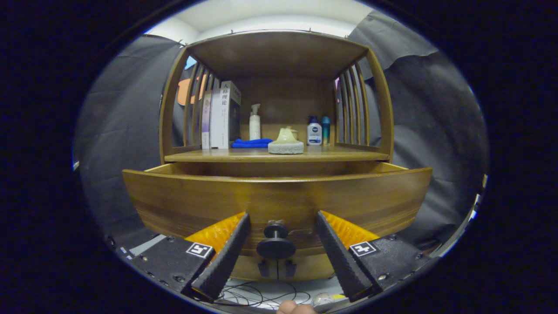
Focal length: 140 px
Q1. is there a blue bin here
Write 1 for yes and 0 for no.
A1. 0

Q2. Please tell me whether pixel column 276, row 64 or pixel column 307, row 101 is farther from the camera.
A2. Pixel column 307, row 101

